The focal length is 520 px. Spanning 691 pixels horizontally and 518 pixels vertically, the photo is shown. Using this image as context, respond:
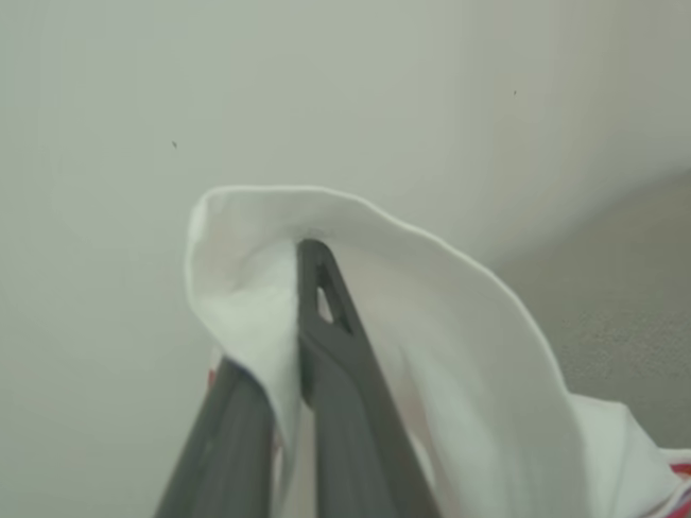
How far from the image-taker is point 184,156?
527 millimetres

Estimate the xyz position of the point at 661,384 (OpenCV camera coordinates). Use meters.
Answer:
(0.287, 0.114, 0.494)

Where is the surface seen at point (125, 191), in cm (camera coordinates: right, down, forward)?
(-22.0, -6.8, 49.6)

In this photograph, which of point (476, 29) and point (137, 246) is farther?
point (476, 29)

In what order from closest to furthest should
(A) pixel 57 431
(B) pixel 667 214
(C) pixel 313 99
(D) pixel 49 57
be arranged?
(D) pixel 49 57, (A) pixel 57 431, (C) pixel 313 99, (B) pixel 667 214

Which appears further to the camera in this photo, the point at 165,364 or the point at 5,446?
the point at 165,364

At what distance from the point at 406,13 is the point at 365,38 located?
75 millimetres

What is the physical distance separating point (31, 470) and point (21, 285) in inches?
7.81

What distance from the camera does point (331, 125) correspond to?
639 millimetres

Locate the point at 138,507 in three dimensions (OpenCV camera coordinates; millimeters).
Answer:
(-241, 293, 585)

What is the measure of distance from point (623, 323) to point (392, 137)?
356 mm

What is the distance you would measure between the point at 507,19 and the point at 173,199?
58.8cm

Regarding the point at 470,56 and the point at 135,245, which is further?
the point at 470,56

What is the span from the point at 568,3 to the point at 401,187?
0.441 metres

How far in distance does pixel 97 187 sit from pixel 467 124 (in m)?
0.552

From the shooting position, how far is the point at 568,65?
87.5 centimetres

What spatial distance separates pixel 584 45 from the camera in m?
0.885

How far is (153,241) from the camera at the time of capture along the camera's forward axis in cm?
52.6

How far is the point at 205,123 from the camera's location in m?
0.532

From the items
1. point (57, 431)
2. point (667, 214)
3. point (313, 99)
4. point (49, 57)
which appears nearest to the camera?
point (49, 57)

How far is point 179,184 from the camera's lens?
53.2cm

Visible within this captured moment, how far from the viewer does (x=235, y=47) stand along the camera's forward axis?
53.3 centimetres

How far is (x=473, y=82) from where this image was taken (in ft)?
2.567
